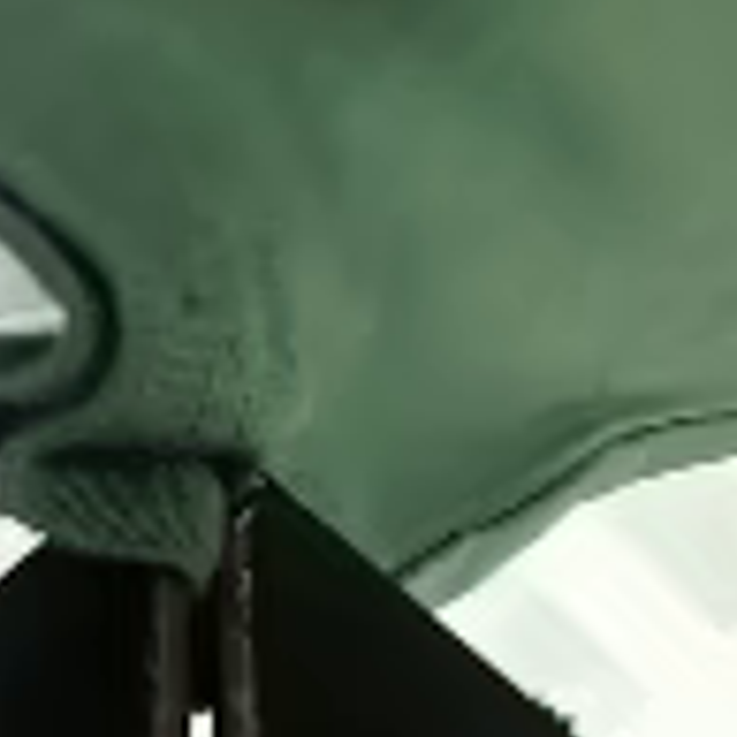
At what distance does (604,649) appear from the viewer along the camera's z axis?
36.2 centimetres

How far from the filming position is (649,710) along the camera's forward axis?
0.398 meters

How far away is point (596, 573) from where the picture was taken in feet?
1.109

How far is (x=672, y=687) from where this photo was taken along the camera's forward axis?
399mm
